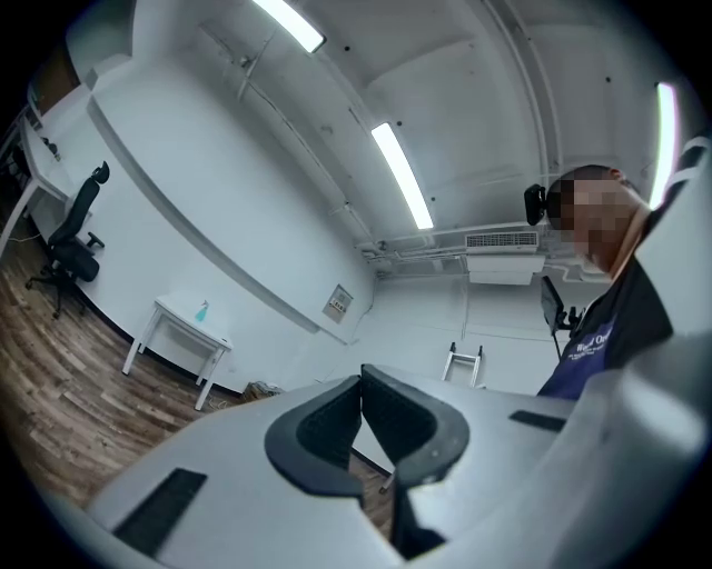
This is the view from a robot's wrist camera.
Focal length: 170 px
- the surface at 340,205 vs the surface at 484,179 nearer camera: the surface at 484,179
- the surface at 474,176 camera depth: 5.1 feet
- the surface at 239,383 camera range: 5.5 feet
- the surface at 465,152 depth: 4.6 feet
